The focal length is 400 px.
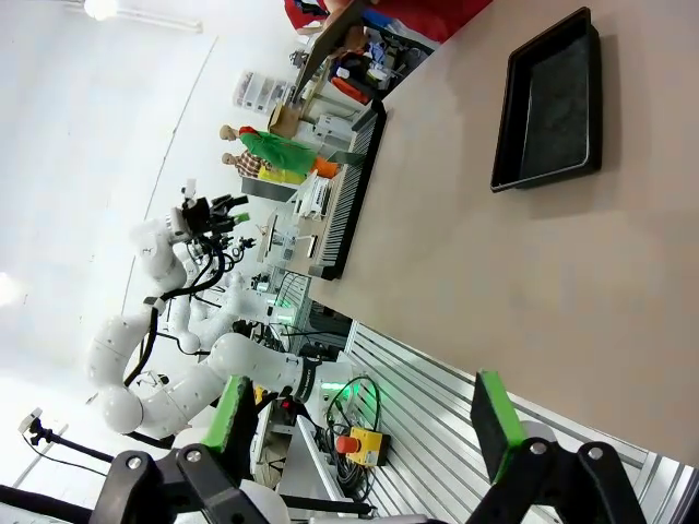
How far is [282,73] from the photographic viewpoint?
5.06 meters

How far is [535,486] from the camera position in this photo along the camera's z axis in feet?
0.25

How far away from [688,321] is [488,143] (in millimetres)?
356

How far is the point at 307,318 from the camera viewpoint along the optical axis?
2180 mm

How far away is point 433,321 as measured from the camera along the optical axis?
19.54 inches

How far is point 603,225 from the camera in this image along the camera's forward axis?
271 millimetres

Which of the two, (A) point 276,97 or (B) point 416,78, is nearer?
(B) point 416,78

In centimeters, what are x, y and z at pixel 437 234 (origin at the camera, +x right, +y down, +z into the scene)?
(12.0, -5.4, 54.8)

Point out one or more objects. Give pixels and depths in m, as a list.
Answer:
- tray (548,104): 0.349 m

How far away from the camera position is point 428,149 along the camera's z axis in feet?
2.16

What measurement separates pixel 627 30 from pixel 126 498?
1.536ft

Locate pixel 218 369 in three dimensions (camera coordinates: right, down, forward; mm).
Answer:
(-343, 251, 952)

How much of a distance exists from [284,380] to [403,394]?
1.185 feet

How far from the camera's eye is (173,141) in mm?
4753

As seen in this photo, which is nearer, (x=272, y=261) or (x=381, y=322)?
(x=381, y=322)

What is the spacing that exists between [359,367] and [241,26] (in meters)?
5.35

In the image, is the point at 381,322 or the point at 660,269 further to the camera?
the point at 381,322

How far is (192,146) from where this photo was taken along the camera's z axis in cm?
485.7
